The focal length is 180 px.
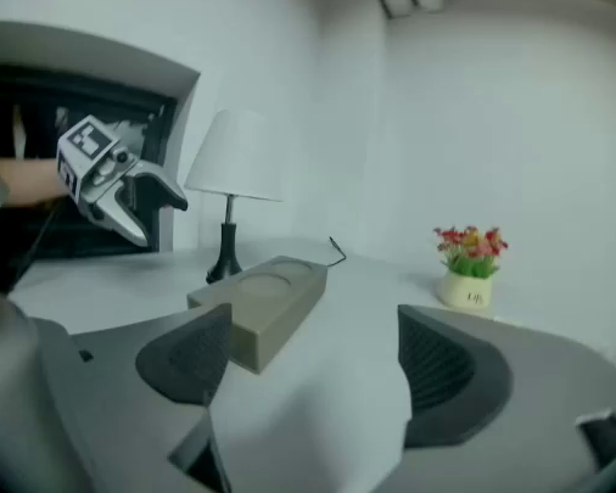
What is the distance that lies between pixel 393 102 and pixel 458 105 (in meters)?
0.358

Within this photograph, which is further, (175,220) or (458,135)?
(458,135)

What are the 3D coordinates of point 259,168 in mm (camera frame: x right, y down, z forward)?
(-89, -140, 309)

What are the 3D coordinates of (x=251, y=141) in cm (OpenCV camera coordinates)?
(-10.6, -19.0, 29.5)

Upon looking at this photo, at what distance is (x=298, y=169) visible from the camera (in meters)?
0.954

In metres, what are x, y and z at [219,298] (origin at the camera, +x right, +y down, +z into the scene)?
(-0.110, 0.068, 0.219)

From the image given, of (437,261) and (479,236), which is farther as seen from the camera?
(437,261)

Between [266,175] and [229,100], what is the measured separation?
1.726 ft

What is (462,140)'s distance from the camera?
0.655 meters

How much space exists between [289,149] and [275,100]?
25.2 centimetres

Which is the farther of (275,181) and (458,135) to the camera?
(458,135)

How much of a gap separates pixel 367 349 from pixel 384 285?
27.2 cm

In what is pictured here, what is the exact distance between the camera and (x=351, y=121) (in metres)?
0.793

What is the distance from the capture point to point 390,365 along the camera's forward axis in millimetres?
219

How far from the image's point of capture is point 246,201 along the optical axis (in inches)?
29.82

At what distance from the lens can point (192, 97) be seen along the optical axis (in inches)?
17.34

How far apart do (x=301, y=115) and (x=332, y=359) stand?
1.076m

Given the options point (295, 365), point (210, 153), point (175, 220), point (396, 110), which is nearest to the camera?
point (295, 365)

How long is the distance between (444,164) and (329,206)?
63.2cm

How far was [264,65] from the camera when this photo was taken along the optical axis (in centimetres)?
58.9

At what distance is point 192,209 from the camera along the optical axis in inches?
22.38

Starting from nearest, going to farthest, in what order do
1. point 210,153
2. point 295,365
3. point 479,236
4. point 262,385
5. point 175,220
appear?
1. point 262,385
2. point 295,365
3. point 210,153
4. point 479,236
5. point 175,220

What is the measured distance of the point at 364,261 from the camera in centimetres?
71.8
